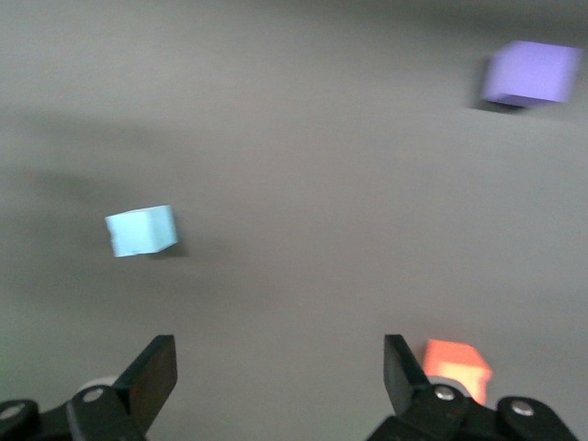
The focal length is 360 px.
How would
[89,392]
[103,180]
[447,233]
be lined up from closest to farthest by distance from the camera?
[89,392] → [447,233] → [103,180]

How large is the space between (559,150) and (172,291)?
0.600 m

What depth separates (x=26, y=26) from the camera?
51.0 centimetres

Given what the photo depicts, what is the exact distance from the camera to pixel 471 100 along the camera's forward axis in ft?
1.556

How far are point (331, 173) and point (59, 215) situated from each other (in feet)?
1.425

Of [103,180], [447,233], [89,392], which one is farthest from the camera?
[103,180]

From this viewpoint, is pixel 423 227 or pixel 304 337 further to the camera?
pixel 304 337

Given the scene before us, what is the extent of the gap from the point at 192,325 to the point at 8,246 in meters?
0.330

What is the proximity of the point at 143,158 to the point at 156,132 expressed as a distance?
0.044 meters

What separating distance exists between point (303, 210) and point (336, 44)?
232 mm

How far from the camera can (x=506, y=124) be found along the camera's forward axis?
0.476 metres

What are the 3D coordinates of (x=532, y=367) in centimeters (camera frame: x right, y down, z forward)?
(36.0, 22.3, 53.7)

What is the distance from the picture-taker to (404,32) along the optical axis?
1.530 ft

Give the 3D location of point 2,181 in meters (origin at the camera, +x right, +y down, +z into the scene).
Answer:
(-0.466, -0.064, 0.558)

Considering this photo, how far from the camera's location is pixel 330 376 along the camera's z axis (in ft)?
1.869

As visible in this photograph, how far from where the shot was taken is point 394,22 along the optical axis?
46.5 centimetres

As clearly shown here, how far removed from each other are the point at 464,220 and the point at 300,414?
40.7cm

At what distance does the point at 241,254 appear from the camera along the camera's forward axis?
0.545 meters

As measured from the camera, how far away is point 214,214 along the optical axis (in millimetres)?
537

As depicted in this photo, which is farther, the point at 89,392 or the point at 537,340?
the point at 537,340

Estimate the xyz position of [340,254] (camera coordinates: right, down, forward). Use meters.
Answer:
(0.065, 0.049, 0.530)

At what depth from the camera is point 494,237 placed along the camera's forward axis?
1.656ft
